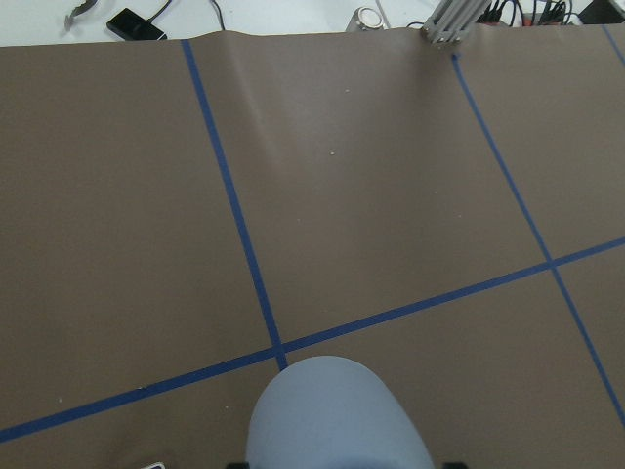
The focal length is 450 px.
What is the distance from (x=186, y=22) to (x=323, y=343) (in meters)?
0.538

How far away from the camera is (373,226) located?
1.834 feet

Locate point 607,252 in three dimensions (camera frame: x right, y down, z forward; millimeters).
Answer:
(431, 24, 660)

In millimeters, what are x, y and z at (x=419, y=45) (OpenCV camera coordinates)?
(162, -290, 688)

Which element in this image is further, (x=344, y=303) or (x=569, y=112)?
(x=569, y=112)

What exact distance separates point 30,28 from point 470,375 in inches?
28.79

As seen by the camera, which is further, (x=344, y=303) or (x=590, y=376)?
(x=590, y=376)

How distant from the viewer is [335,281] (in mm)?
519

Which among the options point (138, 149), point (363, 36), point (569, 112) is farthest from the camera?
point (569, 112)

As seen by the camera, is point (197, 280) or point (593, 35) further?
point (593, 35)

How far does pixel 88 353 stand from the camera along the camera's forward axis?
423 mm

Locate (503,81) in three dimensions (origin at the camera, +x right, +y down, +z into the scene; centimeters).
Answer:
(30.2, -24.5, 71.8)

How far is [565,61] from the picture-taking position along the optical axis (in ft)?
2.576

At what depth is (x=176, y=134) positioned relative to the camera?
1.713ft

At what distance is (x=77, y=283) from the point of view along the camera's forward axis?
439 millimetres

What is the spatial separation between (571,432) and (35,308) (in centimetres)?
60.7

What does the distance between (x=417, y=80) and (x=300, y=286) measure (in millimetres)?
365

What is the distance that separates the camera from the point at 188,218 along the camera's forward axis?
0.494 meters

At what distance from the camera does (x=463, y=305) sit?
0.559 metres

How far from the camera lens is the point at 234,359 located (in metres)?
0.459

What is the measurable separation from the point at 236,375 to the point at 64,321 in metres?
0.170

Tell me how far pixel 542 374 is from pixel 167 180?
504 millimetres

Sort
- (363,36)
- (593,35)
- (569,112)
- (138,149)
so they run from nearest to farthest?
(138,149)
(363,36)
(569,112)
(593,35)
